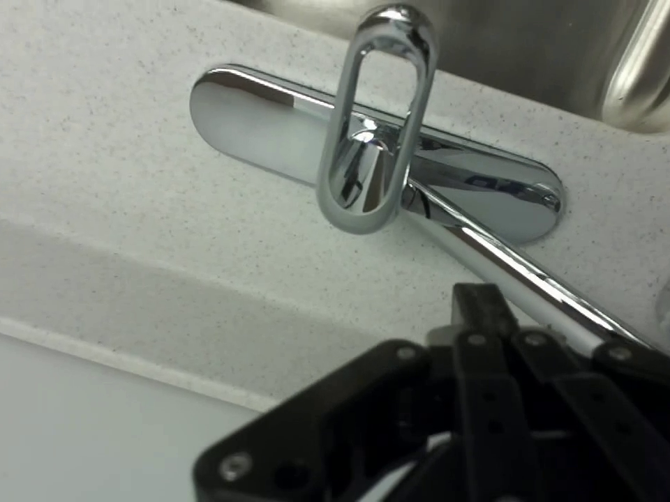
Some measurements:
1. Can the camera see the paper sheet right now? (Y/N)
N
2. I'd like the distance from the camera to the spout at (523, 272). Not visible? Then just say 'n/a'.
Relative to the camera, the spout at (523, 272) sits at a depth of 26.2 centimetres.
